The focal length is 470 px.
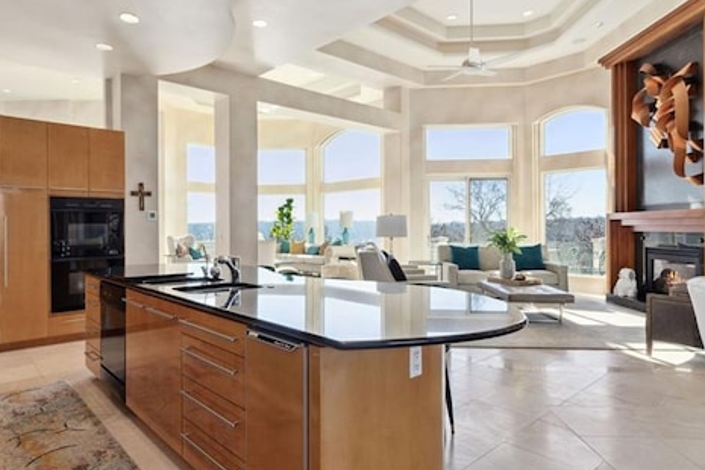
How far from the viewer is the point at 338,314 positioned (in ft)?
5.77

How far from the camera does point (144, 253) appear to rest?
551 centimetres

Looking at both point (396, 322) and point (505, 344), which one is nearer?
point (396, 322)

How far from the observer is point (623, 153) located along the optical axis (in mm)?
7328

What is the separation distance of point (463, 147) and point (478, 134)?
39 centimetres

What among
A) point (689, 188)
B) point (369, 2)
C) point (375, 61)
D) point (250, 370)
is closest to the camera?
point (250, 370)

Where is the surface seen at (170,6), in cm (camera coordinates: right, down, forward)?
(-138, -173, 349)

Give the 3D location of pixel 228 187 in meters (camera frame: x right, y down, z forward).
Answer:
(-1.72, -0.66, 6.41)

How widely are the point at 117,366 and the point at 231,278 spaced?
96cm

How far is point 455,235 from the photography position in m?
9.36

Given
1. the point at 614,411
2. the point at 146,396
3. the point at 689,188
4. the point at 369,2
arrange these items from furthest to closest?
the point at 689,188
the point at 369,2
the point at 614,411
the point at 146,396

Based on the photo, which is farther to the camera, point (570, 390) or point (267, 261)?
point (267, 261)

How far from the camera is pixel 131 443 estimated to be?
2499 mm

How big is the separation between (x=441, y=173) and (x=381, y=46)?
278cm

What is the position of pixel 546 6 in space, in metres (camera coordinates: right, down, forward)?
(2.85, -3.37, 7.14)

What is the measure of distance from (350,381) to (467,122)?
8.29 meters

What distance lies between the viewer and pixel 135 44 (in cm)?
424

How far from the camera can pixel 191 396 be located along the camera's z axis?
6.72ft

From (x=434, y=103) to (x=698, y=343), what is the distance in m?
6.21

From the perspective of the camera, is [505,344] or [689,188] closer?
[505,344]

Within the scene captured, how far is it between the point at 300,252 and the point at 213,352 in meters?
9.12

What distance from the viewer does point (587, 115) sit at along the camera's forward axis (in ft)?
27.5

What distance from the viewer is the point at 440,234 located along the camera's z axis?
9380mm
